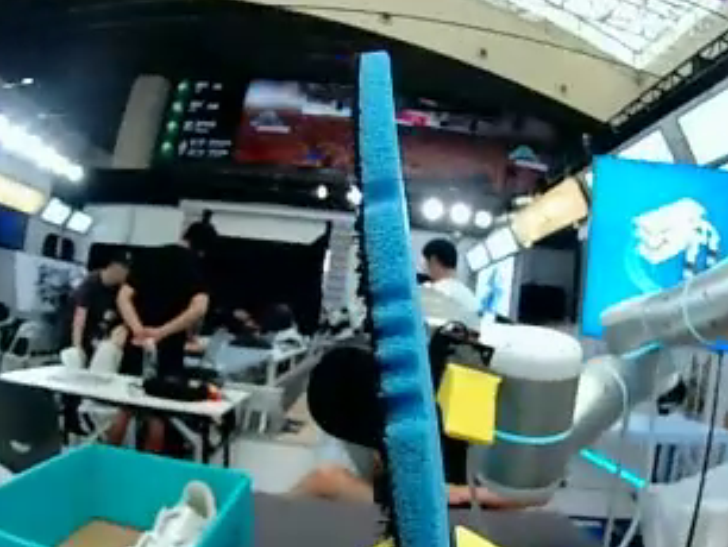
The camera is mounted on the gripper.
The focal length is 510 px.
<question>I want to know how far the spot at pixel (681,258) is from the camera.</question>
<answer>It's about 1.444 m away.</answer>
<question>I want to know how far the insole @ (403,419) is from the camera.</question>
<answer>It's about 0.068 m away.</answer>
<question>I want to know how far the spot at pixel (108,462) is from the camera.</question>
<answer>It's about 0.719 m away.</answer>
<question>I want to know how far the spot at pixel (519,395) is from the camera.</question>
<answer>It's about 0.449 m away.</answer>
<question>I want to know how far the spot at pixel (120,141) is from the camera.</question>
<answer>It's about 6.179 m away.</answer>
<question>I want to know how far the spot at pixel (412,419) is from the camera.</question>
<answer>It's about 0.068 m away.</answer>
